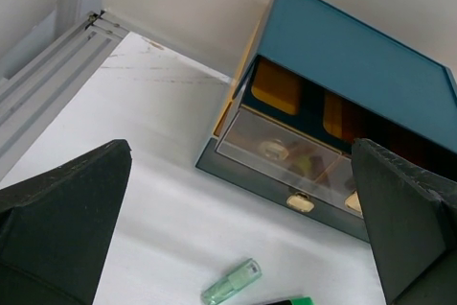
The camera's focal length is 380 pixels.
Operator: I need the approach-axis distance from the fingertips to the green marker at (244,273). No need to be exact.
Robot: 5cm
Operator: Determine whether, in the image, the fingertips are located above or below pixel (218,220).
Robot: above
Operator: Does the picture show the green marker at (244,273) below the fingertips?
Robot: yes
